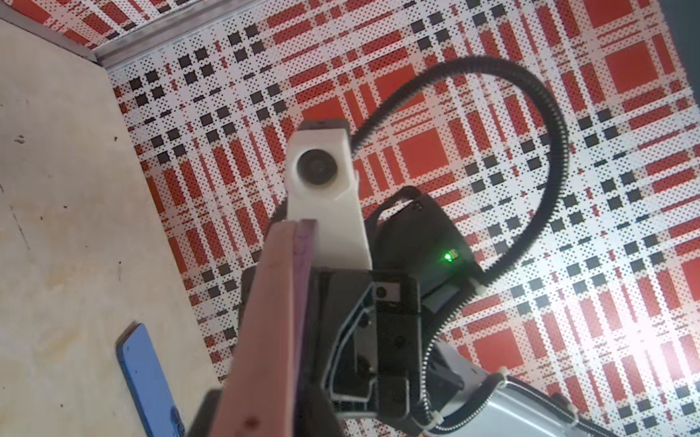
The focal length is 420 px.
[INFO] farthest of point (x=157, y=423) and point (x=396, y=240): point (x=157, y=423)
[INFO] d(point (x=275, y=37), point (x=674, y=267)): 78 cm
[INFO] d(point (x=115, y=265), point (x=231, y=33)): 44 cm
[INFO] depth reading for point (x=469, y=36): 77 cm
